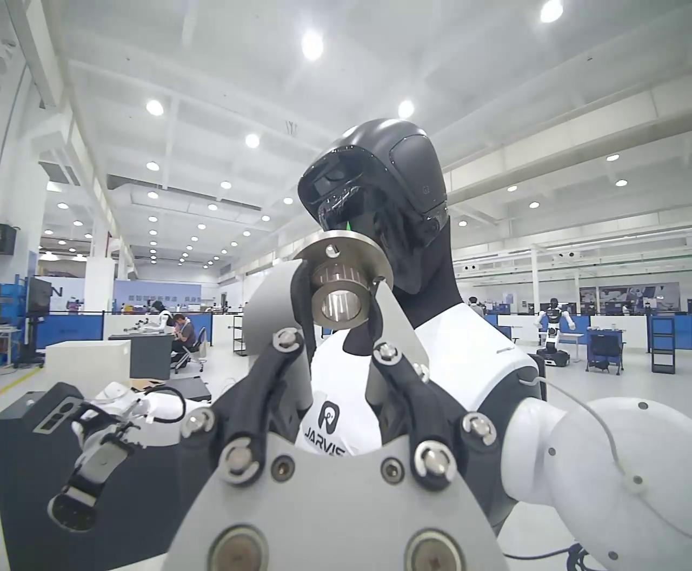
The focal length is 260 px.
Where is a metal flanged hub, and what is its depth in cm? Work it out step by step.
Position in the image: (344, 260)
Edge pixels: (331, 230), (362, 322)
Size in pixels = sqrt((362 - 331)**2 + (322 - 230)**2) = 97 px
Physical size ~ 5.0 cm
Distance from the camera = focal length * physical size / size in pixels = 260 * 5.0 / 97 = 13.4 cm
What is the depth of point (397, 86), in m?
4.181
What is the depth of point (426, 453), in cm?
6.1
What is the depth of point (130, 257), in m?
7.155
